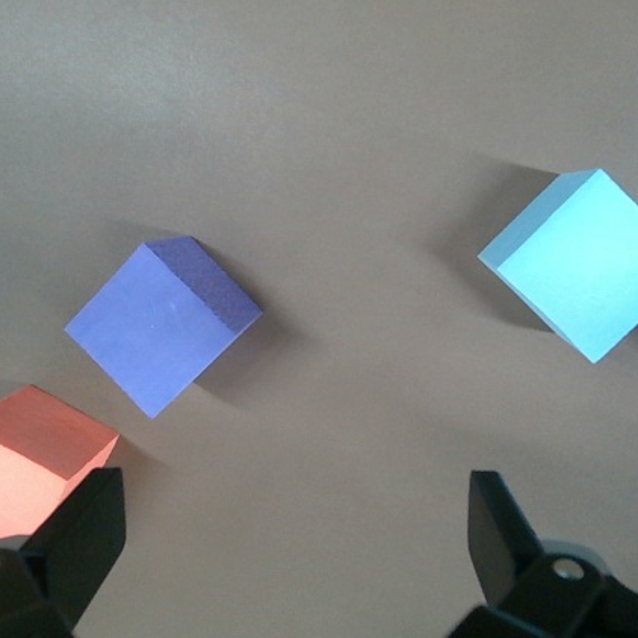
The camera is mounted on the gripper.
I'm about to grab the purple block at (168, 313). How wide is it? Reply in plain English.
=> 3.0 in, roughly.
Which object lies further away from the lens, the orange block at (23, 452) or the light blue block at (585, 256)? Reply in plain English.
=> It's the orange block.
